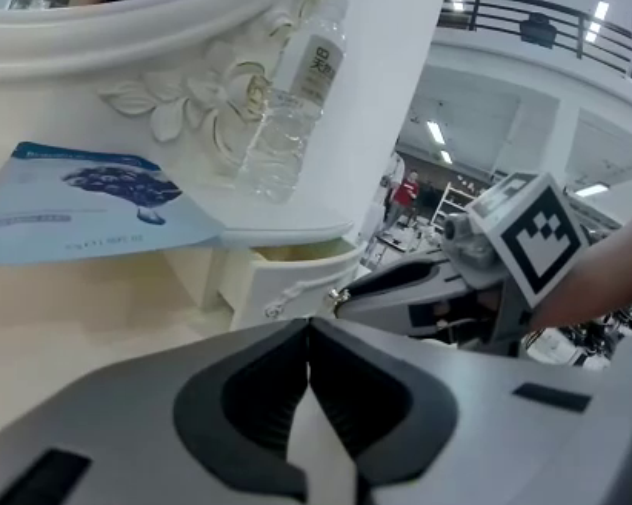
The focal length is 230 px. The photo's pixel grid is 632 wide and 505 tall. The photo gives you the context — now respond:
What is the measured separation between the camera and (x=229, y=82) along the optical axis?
182mm

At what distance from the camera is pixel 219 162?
223mm

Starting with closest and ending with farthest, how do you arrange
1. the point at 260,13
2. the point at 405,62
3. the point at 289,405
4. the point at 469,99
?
the point at 289,405 < the point at 260,13 < the point at 405,62 < the point at 469,99

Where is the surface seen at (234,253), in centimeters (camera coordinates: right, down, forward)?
(-5.9, 0.2, 16.6)

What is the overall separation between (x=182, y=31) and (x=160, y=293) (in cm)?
22.3

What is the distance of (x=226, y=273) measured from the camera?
0.576 ft

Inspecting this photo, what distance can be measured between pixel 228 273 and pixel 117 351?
0.098 meters

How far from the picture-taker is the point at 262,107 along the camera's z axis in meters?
0.205

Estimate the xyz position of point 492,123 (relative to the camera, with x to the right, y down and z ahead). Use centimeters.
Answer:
(276.8, -184.6, 273.7)

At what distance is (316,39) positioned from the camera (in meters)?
0.154

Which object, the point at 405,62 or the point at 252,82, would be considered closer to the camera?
the point at 252,82

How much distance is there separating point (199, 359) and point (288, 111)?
202mm

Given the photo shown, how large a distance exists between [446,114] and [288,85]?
426.2 cm

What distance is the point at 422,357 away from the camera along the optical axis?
0.069 m

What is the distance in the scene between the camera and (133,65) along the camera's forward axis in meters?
0.114

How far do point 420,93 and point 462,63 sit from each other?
1290 millimetres

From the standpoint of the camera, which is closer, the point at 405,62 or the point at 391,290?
the point at 391,290

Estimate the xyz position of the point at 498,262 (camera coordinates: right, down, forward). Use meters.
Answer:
(0.128, 0.012, 0.142)

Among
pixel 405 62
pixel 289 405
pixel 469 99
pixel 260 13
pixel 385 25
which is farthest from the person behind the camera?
pixel 469 99

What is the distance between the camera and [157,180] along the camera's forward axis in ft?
0.479

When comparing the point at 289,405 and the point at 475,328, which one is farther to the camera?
the point at 475,328

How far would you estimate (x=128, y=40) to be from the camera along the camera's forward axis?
0.096 m

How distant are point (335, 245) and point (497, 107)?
359.8 centimetres
